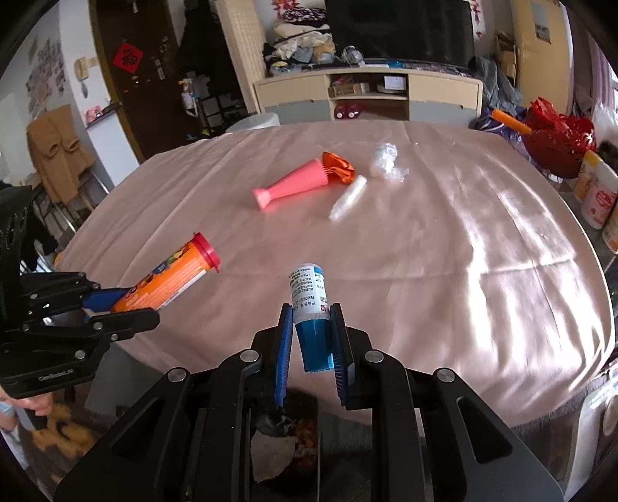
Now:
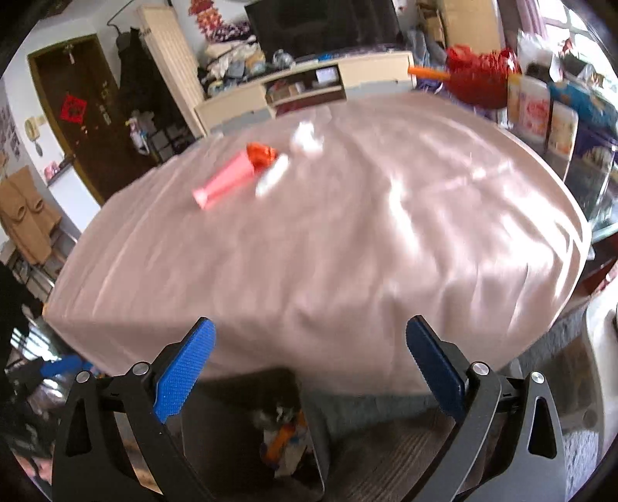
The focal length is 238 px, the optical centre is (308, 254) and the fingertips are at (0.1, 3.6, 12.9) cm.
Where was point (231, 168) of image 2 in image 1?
[301, 174]
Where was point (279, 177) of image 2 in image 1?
[356, 202]
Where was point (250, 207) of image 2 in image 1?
[321, 231]
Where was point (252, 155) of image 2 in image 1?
[329, 167]
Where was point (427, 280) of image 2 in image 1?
[487, 370]
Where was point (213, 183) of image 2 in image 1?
[278, 185]
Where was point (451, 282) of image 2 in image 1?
[504, 374]
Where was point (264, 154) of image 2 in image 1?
[342, 169]
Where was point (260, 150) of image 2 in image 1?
[337, 164]
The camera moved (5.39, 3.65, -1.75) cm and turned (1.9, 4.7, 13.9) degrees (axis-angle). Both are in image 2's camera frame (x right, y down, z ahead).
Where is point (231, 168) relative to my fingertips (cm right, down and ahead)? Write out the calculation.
Same point in image 1: (301, 174)
Lens distortion: too large to triangulate
Estimated depth ≈ 29.2 cm
Right of the camera ≈ -10.3 cm
Down from the camera ≈ -11.4 cm
From the fingertips = (right, down, depth) - fingertips = (-10.3, -11.4, 29.2) - (0.1, 3.6, 12.9) = (-10.4, -15.0, 16.3) cm
Between the fingers? no
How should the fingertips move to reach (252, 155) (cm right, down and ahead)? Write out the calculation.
Same point in image 1: (329, 167)
Lens distortion: too large to triangulate
Estimated depth ≈ 30.1 cm
Right of the camera ≈ -7.6 cm
Down from the camera ≈ -13.5 cm
From the fingertips = (right, down, depth) - fingertips = (-7.6, -13.5, 30.1) - (0.1, 3.6, 12.9) = (-7.7, -17.1, 17.2) cm
Between the fingers? no
